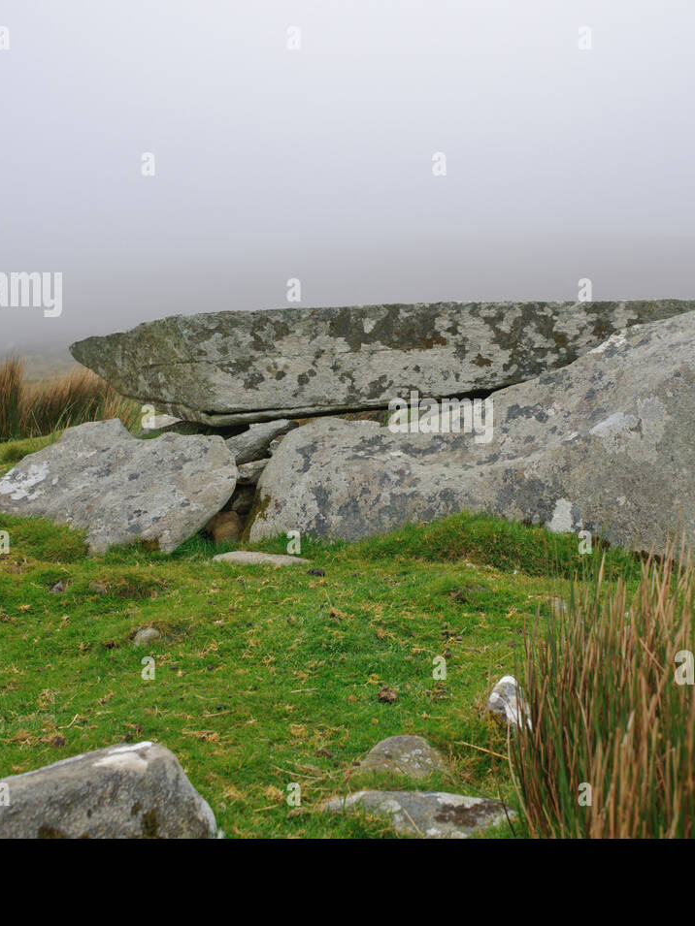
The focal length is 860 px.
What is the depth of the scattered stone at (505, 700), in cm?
470.7
